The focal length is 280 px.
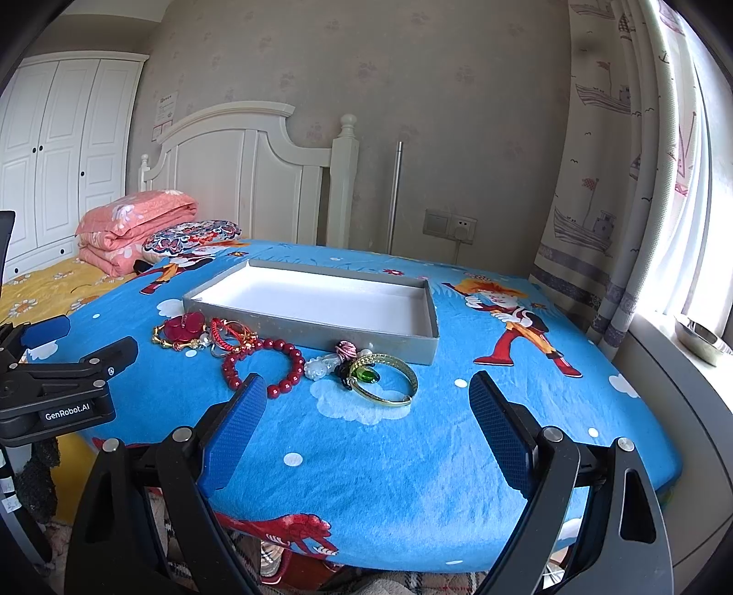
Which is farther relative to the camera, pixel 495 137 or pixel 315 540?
pixel 495 137

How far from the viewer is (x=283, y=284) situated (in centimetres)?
41.5

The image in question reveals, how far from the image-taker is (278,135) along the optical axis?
0.927 m

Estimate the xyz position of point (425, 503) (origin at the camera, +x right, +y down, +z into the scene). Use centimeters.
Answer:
(3.5, 12.2, 13.7)

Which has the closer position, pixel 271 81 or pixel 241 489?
pixel 241 489

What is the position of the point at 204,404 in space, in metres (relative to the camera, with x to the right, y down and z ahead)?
(-0.132, 0.082, 0.189)

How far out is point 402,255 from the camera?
987 mm

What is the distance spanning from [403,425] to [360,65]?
3.774 ft

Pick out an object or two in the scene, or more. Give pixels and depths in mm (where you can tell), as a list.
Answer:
- green stone (366, 375): 245 mm
- metal bowl (699, 337)
- curtain (619, 183)
- shallow grey box (316, 326): 269 mm
- dark red bead bracelet (266, 366)
- pale charm (323, 366): 242 mm

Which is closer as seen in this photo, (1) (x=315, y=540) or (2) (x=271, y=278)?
(1) (x=315, y=540)

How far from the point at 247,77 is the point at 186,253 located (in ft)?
3.467

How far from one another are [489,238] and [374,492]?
893 millimetres

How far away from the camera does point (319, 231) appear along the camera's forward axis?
3.379 ft

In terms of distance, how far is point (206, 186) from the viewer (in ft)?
3.674

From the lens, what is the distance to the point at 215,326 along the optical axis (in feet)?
0.786

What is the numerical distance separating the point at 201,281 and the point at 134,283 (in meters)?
0.143

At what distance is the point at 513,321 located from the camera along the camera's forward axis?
393 millimetres

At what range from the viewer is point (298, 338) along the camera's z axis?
279mm
